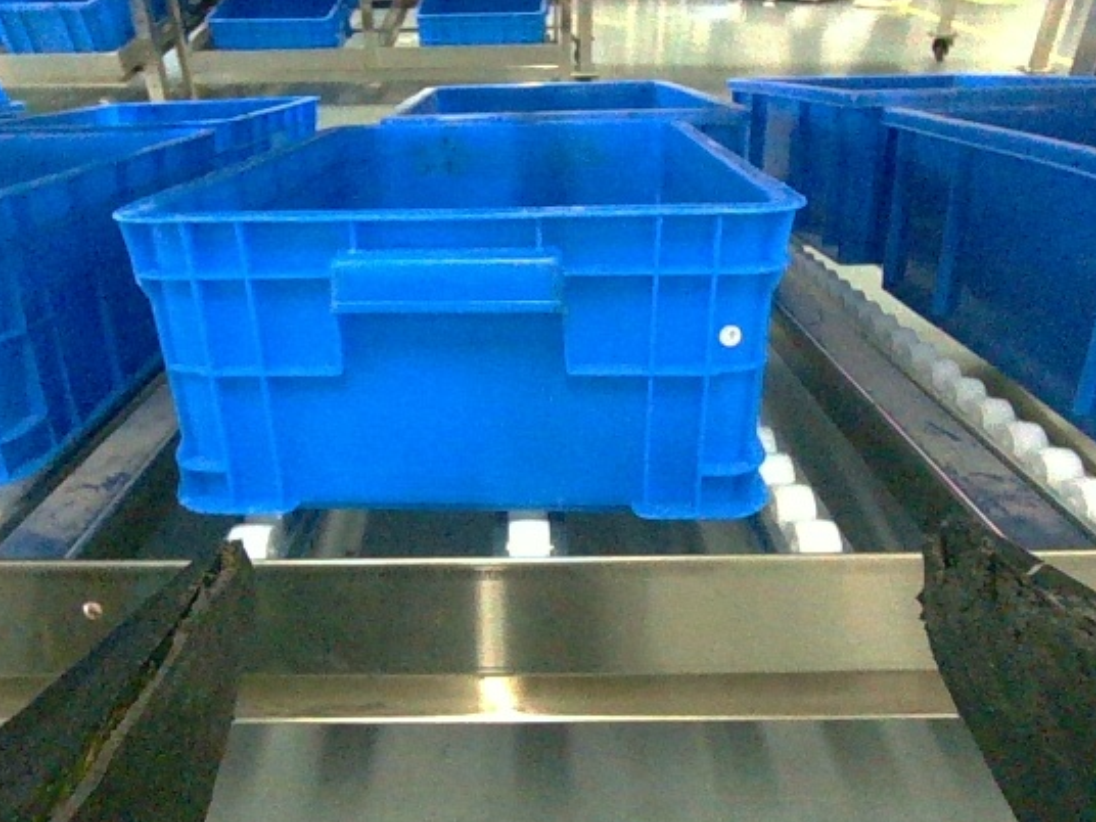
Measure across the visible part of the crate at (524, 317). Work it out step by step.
Actual size ≈ 28.9 cm
Opposite edges: (157, 313), (766, 321)
Size in pixels = sqrt((766 - 157)^2 + (321 - 313)^2) = 609 px
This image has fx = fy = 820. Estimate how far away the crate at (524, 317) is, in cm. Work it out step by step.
Distance = focal length * actual size / size in pixels = 820 * 28.9 / 609 = 38.9 cm
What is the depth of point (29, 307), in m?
0.477
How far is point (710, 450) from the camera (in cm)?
40.6
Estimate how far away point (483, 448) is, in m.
0.412
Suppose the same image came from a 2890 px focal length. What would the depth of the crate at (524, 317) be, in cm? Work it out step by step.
Distance = focal length * actual size / size in pixels = 2890 * 28.9 / 609 = 137.1 cm
